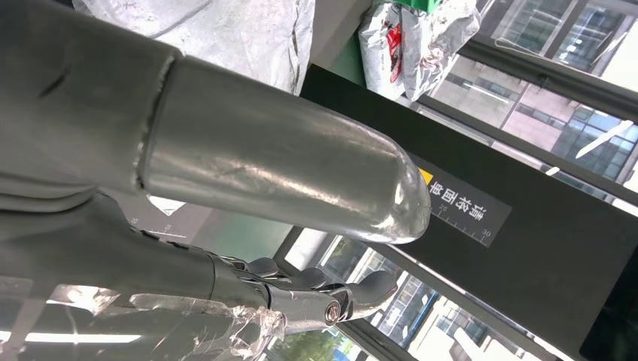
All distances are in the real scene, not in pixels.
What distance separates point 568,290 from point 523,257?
0.149 ft

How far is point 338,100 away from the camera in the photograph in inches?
16.34

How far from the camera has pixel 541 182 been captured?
12.99 inches

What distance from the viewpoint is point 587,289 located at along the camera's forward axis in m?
0.297

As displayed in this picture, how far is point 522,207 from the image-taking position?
0.329 metres

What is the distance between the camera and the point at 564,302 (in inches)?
11.76

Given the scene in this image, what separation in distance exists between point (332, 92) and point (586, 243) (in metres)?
0.317

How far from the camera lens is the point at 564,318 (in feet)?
0.970

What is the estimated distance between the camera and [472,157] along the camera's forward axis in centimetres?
35.4

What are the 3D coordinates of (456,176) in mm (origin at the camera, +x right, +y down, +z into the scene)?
(150, -8, 353)

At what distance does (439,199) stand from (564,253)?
0.125 meters

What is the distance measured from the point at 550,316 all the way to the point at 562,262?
52 millimetres

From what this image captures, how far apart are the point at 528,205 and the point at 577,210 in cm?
4.3

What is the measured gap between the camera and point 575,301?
0.297 m

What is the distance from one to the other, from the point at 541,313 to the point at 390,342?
1822 millimetres

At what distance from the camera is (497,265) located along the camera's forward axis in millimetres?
320

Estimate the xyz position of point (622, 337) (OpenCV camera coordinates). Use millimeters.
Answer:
(266, 135, 283)

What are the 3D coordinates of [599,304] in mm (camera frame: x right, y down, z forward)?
(255, 110, 292)
